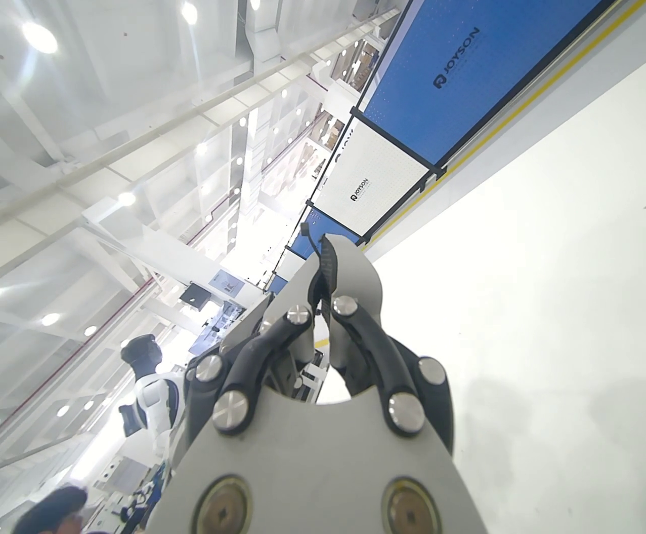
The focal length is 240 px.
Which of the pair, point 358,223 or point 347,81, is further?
point 347,81

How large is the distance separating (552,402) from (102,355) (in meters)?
10.06

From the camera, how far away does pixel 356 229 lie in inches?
123.97

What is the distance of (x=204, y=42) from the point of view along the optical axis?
222.91 inches

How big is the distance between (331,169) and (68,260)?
23.137 feet

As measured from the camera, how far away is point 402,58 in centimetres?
168.9

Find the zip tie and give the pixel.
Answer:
(309, 237)

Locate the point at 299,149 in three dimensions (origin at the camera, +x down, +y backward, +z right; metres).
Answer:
(-4.460, -8.286, -0.814)

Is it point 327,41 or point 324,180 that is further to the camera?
point 327,41

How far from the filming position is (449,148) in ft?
6.66

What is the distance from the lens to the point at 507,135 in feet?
5.04

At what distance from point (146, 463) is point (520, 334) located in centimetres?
817.8

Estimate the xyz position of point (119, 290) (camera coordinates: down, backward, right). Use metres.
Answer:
(0.675, -7.146, -6.288)

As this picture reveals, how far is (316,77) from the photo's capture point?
26.877 feet

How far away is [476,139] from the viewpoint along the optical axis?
188.5 centimetres

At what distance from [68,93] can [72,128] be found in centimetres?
66.6

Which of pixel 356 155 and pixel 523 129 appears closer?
pixel 523 129

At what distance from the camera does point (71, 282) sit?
5.93 meters
